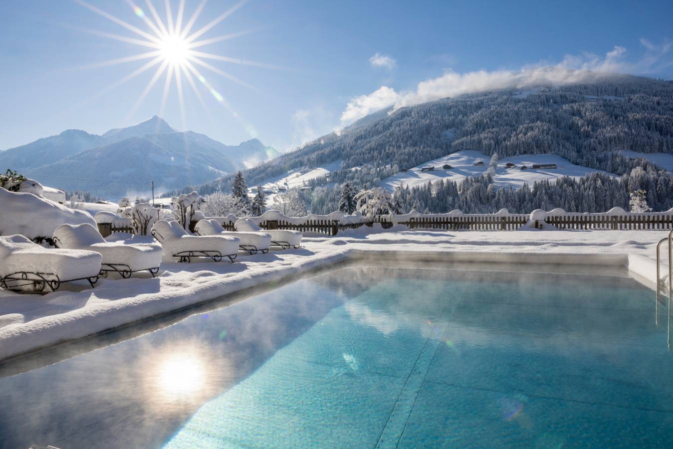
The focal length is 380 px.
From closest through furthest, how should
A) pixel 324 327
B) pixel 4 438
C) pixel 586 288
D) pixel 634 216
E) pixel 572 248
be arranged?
pixel 4 438
pixel 324 327
pixel 586 288
pixel 572 248
pixel 634 216

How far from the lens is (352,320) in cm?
480

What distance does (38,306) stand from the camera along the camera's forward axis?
448 centimetres

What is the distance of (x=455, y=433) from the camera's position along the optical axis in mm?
2361

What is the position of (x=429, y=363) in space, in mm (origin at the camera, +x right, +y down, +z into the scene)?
(856, 1274, 3441)

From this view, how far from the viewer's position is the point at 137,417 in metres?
2.48

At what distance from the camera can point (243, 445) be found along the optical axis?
2256 mm

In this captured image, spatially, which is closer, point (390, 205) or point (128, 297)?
point (128, 297)

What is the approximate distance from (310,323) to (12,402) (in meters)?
2.84

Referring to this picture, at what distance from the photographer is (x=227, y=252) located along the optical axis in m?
8.77

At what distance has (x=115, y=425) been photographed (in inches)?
93.3

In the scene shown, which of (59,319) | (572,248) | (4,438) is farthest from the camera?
(572,248)

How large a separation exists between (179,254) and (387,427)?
7772mm

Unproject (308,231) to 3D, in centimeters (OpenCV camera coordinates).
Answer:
(-135, 32, 1808)

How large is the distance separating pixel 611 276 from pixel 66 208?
1137 centimetres

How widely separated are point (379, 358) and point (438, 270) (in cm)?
517

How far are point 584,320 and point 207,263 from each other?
7.30m

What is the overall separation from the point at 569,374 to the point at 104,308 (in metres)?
4.49

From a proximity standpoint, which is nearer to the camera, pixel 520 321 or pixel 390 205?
pixel 520 321

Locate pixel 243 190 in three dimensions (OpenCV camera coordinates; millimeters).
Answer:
(-12882, -4719, 51812)

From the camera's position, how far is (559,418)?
8.20ft

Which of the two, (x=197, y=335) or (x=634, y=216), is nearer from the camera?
(x=197, y=335)

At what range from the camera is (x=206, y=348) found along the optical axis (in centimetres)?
370
